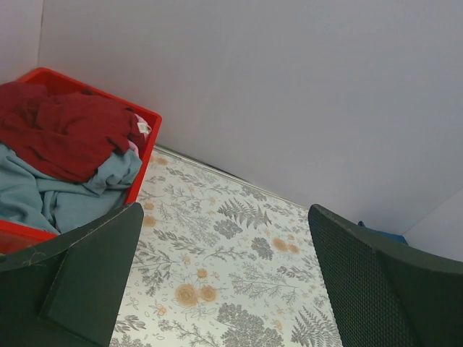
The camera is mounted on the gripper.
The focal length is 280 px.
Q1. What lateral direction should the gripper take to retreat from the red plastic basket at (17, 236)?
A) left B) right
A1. B)

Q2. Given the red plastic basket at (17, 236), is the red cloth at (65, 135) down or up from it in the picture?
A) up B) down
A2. A)

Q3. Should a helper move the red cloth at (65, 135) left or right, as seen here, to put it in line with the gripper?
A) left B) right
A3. B)

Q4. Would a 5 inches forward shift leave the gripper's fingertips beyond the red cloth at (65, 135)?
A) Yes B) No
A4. B)

